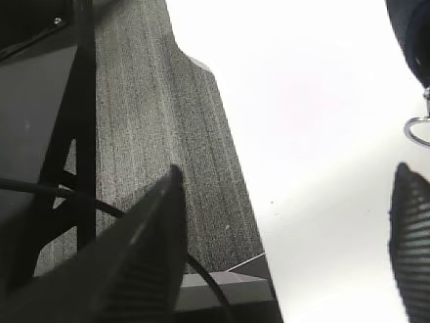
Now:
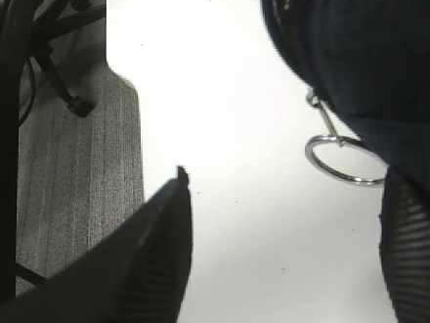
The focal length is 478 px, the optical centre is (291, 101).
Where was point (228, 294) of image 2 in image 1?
[328, 235]
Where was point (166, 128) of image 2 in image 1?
[249, 106]
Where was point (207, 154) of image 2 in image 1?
[291, 128]
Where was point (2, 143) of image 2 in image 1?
[84, 117]
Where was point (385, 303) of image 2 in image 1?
out of view
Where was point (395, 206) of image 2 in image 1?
on the gripper
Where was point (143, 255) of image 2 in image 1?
on the gripper
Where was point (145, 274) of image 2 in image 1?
on the gripper
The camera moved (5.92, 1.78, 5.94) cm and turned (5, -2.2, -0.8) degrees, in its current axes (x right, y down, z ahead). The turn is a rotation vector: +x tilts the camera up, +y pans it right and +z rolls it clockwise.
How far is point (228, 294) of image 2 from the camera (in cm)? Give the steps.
Same point in image 1: (328, 235)
Lens distortion: small
With the camera's turn undone = (328, 235) rotated by (-5, 2.2, 0.8) degrees = (346, 282)
Disparity in x = 346 - 228 = 118 px
Pixels from centre = 346 - 291 = 55 px
Depth = (focal length × move right - pixels from centre × move ahead) / disparity = (478 × 5.92 - 55 × 5.94) / 118 = (2829.76 - 326.7) / 118 = 2503.06 / 118 = 21.2 cm
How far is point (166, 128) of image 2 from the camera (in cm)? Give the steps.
Same point in image 1: (249, 106)
Lens distortion: small
With the camera's turn undone = (249, 106) rotated by (-5, 2.2, 0.8) degrees = (267, 147)
Disparity in x = 267 - 166 = 101 px
Pixels from centre = 267 - 291 = -24 px
Depth = (focal length × move right - pixels from centre × move ahead) / disparity = (478 × 5.92 - (-24) × 5.94) / 101 = (2829.76 - (-142.56)) / 101 = 2972.32 / 101 = 29.4 cm
